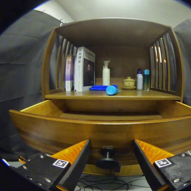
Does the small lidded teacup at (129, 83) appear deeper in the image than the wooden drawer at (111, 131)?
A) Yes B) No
A)
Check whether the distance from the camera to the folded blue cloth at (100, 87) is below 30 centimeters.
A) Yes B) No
B)
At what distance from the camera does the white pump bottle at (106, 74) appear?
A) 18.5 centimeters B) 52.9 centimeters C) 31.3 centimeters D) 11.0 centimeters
B)
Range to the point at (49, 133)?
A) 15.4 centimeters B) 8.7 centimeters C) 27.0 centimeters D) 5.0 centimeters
A)
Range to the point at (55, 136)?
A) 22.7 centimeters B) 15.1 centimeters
B)
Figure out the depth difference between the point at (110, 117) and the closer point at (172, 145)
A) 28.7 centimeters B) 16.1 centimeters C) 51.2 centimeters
A)
